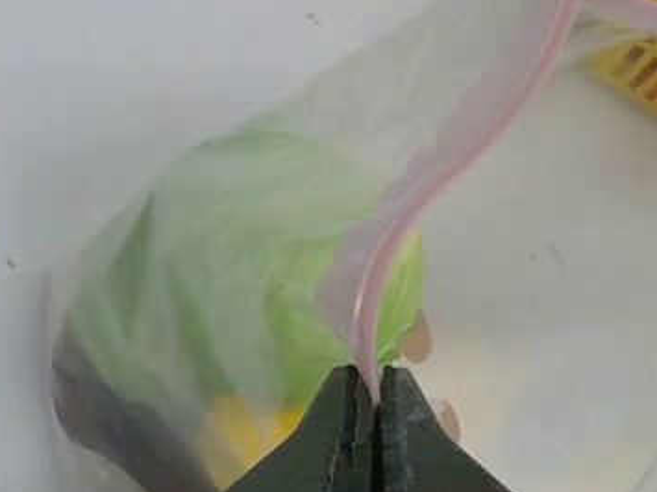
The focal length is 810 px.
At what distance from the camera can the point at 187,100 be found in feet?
1.61

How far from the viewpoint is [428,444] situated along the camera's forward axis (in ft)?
0.32

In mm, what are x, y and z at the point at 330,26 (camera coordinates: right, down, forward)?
(0, -142, 526)

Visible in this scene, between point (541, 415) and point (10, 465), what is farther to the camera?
point (541, 415)

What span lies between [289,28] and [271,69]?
0.107 ft

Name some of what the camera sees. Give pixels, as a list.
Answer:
- pink zipper strip [459,139]

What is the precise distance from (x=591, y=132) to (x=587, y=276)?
10.5 centimetres

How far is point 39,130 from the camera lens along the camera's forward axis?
0.47 m

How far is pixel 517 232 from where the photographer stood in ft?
1.65

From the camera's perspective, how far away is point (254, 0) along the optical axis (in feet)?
1.71

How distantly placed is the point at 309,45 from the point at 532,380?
25.6cm

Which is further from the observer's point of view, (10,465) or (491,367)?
(491,367)

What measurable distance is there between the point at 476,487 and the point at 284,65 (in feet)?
1.48

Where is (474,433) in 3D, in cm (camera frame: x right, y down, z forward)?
(8.5, 11.3, 45.6)

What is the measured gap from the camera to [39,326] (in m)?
0.43

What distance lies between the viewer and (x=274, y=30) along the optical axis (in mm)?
517

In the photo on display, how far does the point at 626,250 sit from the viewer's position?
513 millimetres
